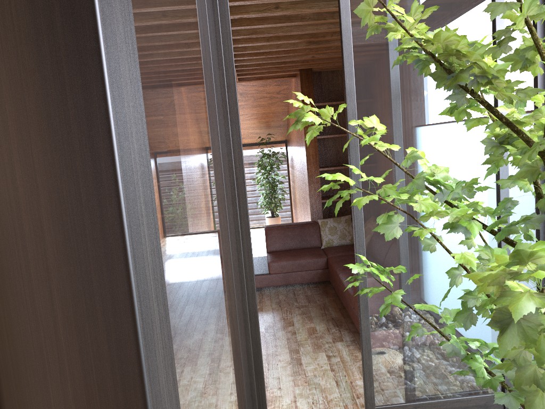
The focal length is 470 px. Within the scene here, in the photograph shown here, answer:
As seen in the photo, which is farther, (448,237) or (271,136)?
(271,136)

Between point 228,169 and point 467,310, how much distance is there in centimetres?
120

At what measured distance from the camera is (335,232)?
5257mm

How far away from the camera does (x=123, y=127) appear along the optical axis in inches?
7.6

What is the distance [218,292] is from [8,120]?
3.51ft

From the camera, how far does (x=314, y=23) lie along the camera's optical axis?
351 cm

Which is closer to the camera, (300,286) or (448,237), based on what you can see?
(448,237)

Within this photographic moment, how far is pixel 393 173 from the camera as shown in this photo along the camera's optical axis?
2.27m

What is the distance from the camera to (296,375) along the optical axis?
3036 millimetres

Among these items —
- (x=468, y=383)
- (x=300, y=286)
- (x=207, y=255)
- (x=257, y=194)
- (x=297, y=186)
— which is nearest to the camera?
(x=207, y=255)

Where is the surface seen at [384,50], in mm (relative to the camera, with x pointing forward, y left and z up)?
(2198, -486, 730)

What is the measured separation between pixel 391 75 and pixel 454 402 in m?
1.68

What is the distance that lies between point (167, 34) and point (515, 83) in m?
0.96

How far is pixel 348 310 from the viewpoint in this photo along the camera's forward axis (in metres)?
3.87

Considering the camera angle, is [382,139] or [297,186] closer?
[382,139]

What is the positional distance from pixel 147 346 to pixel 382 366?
2390 millimetres

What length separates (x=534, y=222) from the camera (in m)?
1.33

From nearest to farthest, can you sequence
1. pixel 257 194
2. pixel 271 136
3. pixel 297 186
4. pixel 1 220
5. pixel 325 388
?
1. pixel 1 220
2. pixel 325 388
3. pixel 297 186
4. pixel 271 136
5. pixel 257 194

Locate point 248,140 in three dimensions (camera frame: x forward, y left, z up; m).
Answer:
(8.38, 0.56, 1.19)

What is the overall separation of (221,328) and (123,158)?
3.49ft

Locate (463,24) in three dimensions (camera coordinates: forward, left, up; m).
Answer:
(2.20, -0.86, 0.85)

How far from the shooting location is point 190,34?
3.68 feet

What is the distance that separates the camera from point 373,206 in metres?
2.29
